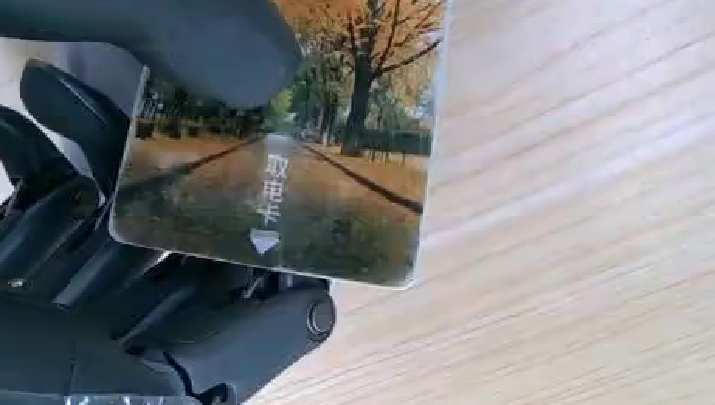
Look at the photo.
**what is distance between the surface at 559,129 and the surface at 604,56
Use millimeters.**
Just about 23 mm.

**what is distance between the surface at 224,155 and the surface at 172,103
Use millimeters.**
Just about 14 mm.

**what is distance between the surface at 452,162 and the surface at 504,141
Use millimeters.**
Just about 16 mm.

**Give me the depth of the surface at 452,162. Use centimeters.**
Approximately 19.5 cm.

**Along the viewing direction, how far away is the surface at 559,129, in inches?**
I'd say 7.6 in.

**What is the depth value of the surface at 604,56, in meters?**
It's about 0.184 m away.

